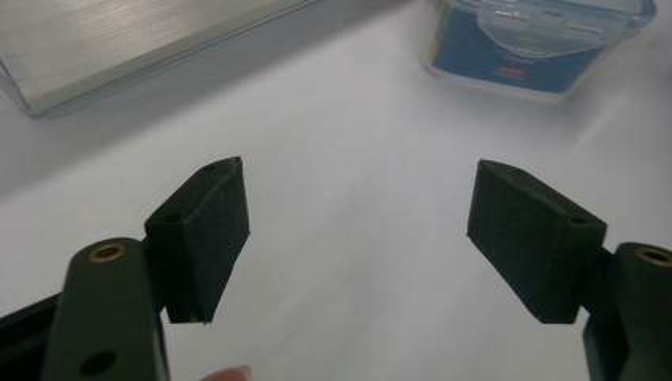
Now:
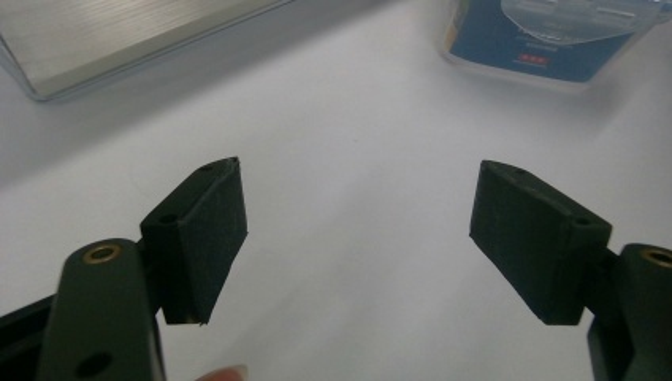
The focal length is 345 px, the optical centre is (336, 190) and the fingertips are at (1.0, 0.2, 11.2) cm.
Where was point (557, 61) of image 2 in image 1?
[534, 73]
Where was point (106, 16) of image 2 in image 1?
[100, 34]
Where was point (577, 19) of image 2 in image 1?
[550, 35]
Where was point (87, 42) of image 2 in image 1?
[80, 59]
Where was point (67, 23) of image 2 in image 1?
[61, 40]
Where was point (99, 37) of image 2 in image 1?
[91, 54]
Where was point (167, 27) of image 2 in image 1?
[159, 43]
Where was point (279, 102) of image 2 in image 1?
[273, 111]
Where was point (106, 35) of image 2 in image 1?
[99, 52]
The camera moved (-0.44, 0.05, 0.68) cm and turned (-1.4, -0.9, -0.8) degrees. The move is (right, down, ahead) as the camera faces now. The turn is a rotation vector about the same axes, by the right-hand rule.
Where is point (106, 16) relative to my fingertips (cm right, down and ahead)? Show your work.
Same point in image 1: (100, 34)
Lens distortion: small
With the camera's turn undone = (100, 34) rotated by (1.4, 0.9, 0.8) degrees = (107, 22)
Shift in y = 22 − 16 = 6 px, too small to triangulate
Depth ≈ 21.7 cm
Right of the camera ≈ -14.6 cm
Down from the camera ≈ -11.1 cm
From the fingertips = (right, down, depth) − fingertips = (-14.6, -11.1, 21.7) − (1.0, 0.2, 11.2) = (-15.6, -11.3, 10.5) cm
Would closing now pinch that exact spot? no
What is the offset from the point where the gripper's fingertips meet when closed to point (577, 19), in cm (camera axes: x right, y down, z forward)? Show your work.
Same point in image 1: (550, 35)
Lens distortion: small
With the camera's turn undone = (550, 35) rotated by (1.4, 0.9, 0.8) degrees = (562, 26)
Shift in x = 562 − 577 = -15 px
Pixels from centre = 562 − 336 = 226 px
Depth = (focal length × move right − pixels from centre × move ahead) / shift = (345 × (-0.44) − 226 × 0.68) / (-15) = (-151.8 − 153.68) / (-15) = -305.48 / (-15) = 20.4 cm
Right of the camera ≈ 14.4 cm
Down from the camera ≈ -10.2 cm
From the fingertips = (right, down, depth) − fingertips = (14.4, -10.2, 20.4) − (1.0, 0.2, 11.2) = (13.4, -10.4, 9.2) cm
Would closing now pinch that exact spot? no
